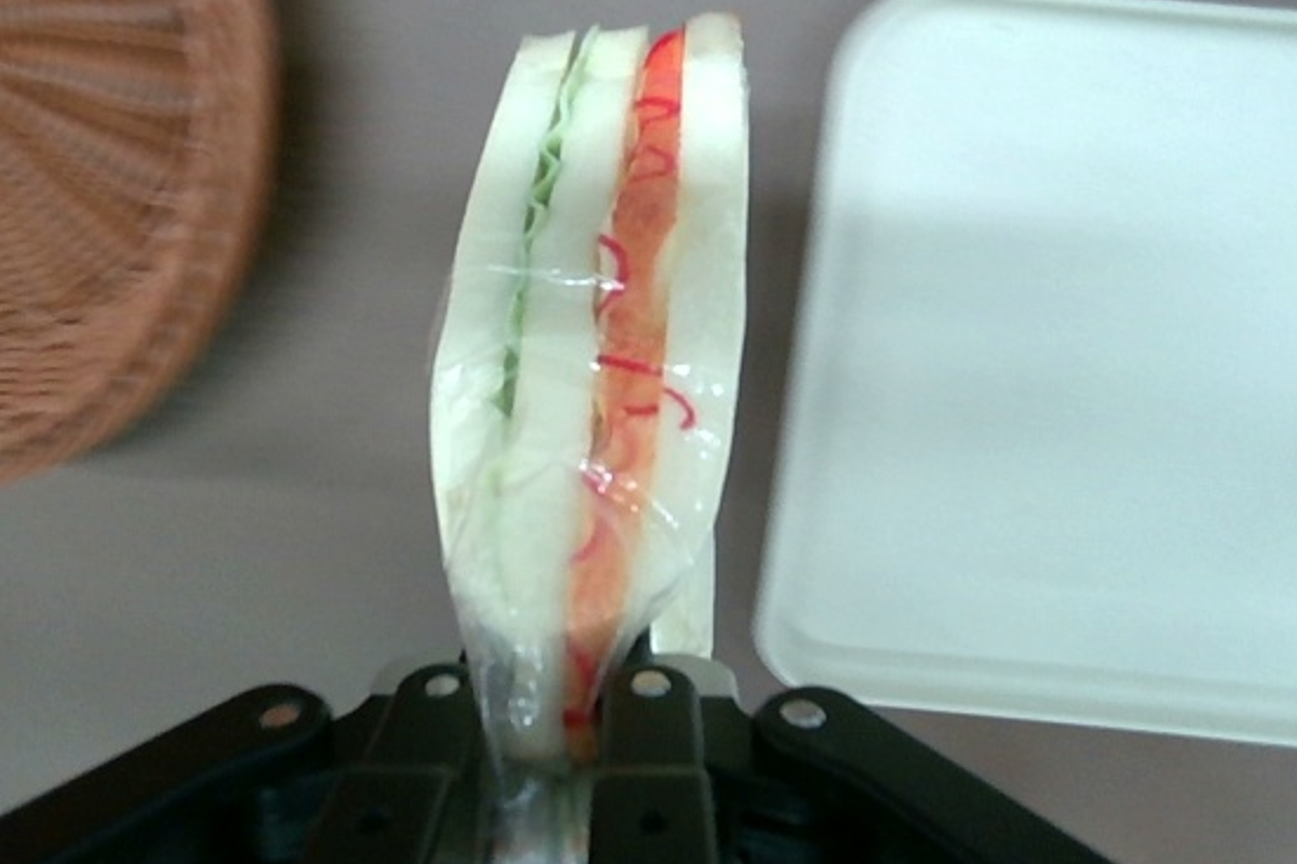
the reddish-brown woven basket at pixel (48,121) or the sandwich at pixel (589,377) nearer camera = sandwich
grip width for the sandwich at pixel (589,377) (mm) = 47
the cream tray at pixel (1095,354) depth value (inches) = 13
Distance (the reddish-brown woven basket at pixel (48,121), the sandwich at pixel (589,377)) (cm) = 26
